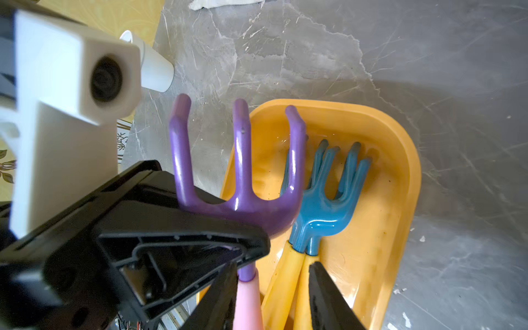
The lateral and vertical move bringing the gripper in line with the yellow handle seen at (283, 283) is 14mm to the right and 97mm down.
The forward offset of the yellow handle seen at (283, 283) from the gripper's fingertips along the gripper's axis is 57mm.
